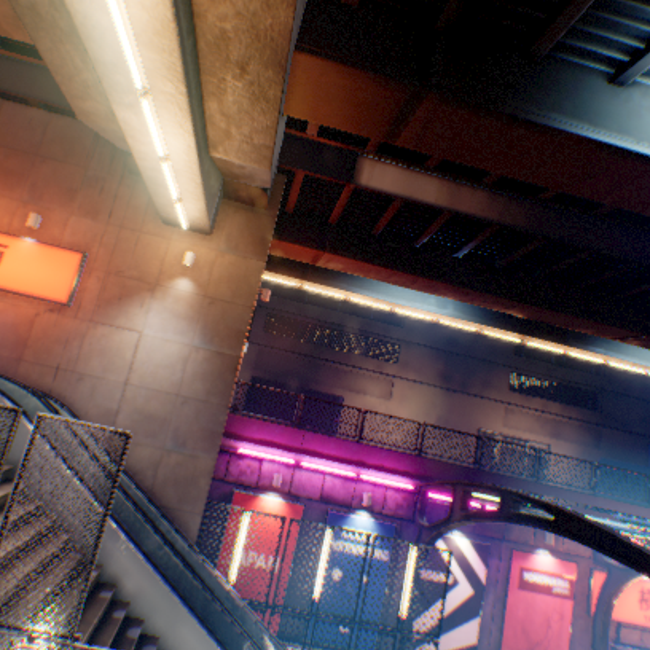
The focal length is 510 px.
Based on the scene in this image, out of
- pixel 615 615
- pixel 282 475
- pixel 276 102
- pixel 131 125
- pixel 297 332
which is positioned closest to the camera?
pixel 276 102

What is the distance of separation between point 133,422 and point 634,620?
20008mm

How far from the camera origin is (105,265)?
49.1 feet

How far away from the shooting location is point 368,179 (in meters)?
16.8

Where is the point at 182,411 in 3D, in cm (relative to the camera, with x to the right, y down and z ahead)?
(-417, 245, 1487)

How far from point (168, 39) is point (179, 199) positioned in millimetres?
6500

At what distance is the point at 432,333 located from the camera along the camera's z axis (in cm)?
4281

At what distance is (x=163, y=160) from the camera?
10396 mm

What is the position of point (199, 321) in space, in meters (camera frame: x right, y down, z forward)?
(-3.80, -0.18, 15.24)

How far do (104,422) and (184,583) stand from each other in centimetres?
497

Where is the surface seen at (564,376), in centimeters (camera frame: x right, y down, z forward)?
(2018, 416, 4436)

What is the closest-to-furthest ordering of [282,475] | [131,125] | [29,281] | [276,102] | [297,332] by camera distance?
[276,102], [131,125], [29,281], [282,475], [297,332]

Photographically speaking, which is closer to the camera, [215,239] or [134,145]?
[134,145]

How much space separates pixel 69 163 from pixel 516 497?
15.7 meters

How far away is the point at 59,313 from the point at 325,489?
1116cm

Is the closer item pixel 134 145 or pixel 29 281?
pixel 134 145

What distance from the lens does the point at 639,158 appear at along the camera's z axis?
9616 millimetres

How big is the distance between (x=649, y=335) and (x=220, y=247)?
1802cm

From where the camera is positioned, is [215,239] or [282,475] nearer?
[215,239]

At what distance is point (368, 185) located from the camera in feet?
55.0

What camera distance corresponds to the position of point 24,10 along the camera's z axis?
751 centimetres

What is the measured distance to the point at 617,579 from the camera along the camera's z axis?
18.9 metres

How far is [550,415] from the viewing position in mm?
43737
